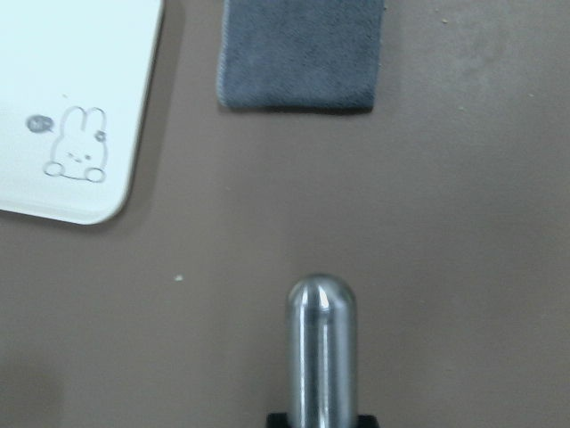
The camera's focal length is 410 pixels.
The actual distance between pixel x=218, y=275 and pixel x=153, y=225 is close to 69 millimetres.
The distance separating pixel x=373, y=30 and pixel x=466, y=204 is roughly 143 millimetres.
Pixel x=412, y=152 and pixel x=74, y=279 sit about 288 millimetres from each other.
